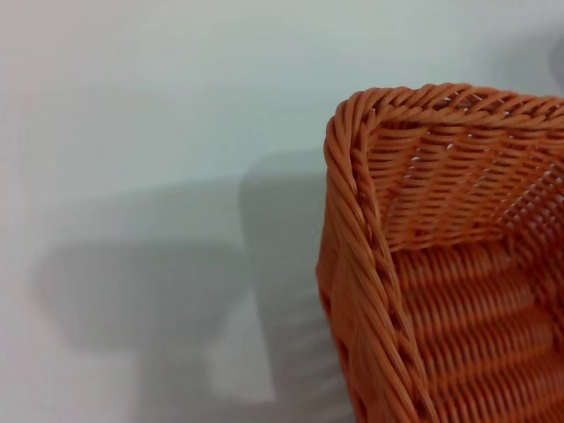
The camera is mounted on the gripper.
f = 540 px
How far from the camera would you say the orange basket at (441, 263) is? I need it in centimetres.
30.6 cm, roughly.

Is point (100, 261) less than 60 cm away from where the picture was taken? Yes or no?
Yes

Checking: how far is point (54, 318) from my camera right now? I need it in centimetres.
It's about 26.0 cm away.

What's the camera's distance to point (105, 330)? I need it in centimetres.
It's roughly 26.2 cm from the lens.

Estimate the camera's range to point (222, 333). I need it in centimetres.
Approximately 27.2 cm.

